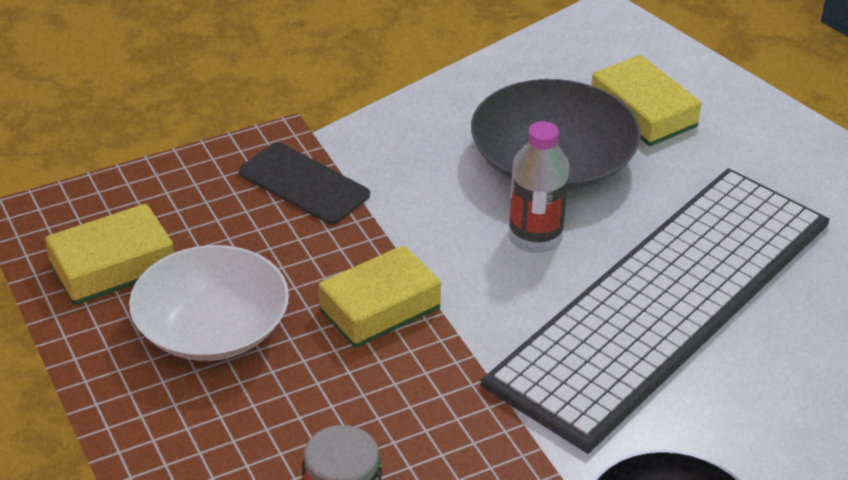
Report the point-to-point distance between the sponge seen at x=650, y=98 and the bottle seen at x=539, y=191. I need it in m. No need to be exact.
Answer: 0.3 metres
What's the distance to the bottle seen at x=539, y=191 from the camera position (m)? No need to be exact.
Answer: 1.7 metres
Which of point x=177, y=435 and the sponge seen at x=650, y=98 is at the greater distance from the camera?
Answer: the sponge seen at x=650, y=98
Find the depth of the bowl seen at x=579, y=119. I need it in m. No need to be exact.
Answer: 1.9 metres
How much distance separates the camera from point x=774, y=425 (m)? No need to be exact.
Answer: 1.5 metres
Is the gap between the camera and point x=706, y=239 smaller than 0.9 metres?
Answer: no
